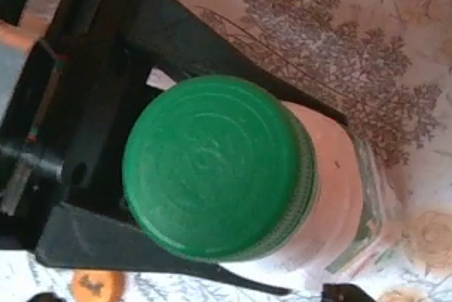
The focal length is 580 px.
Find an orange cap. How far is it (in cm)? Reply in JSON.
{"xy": [97, 287], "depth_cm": 33.7}
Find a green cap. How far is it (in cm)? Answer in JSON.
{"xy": [217, 165], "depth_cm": 11.9}
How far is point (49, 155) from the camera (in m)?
0.186
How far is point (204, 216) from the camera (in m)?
0.118
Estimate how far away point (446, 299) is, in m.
0.278
